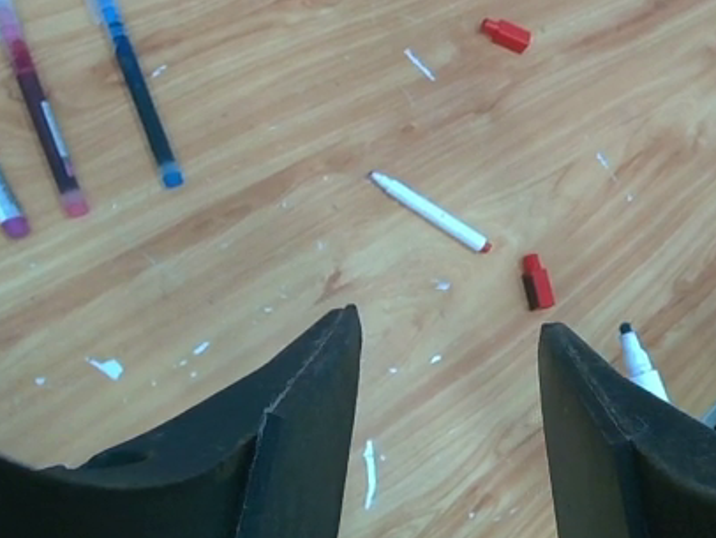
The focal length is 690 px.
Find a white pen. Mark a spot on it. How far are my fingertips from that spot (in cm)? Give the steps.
Where the fingertips would meet: pixel (446, 328), depth: about 14.9 cm
White pen: pixel (429, 210), depth: about 40.6 cm
Forward = object depth - fingertip depth = 40.6 - 14.9 = 25.7 cm
Right of the fingertips: about -1.1 cm
Down from the fingertips: about -3.7 cm
Straight-line distance = sqrt(forward^2 + right^2 + down^2) = sqrt(25.7^2 + (-1.1)^2 + (-3.7)^2) = 26.0 cm
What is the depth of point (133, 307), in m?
0.332
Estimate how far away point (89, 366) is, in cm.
31.7
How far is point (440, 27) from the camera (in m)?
0.457
